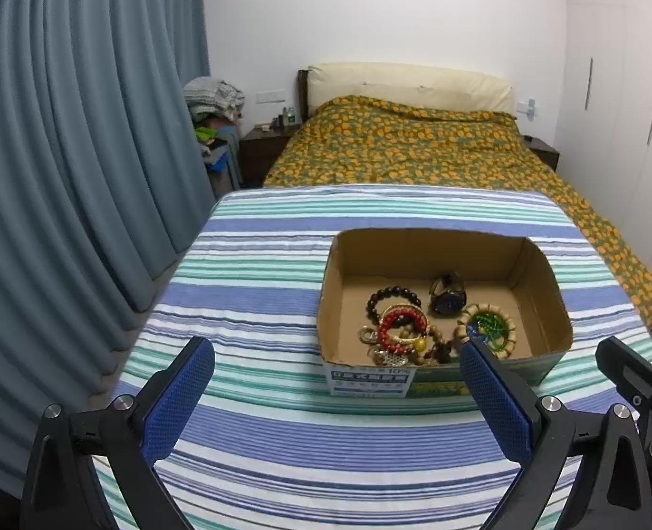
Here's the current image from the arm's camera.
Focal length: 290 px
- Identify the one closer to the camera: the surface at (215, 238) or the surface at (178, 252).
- the surface at (215, 238)
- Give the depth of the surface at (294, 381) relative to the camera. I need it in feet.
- approx. 1.1 ft
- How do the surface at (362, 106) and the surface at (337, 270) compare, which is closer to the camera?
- the surface at (337, 270)
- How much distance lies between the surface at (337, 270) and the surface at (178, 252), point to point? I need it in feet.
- approx. 5.5 ft
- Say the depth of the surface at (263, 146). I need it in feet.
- approx. 7.1 ft
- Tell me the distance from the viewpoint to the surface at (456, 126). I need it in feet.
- approx. 5.9 ft
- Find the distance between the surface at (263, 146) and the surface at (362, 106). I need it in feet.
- approx. 2.7 ft
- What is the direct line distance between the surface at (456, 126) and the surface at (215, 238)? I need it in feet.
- approx. 6.3 ft
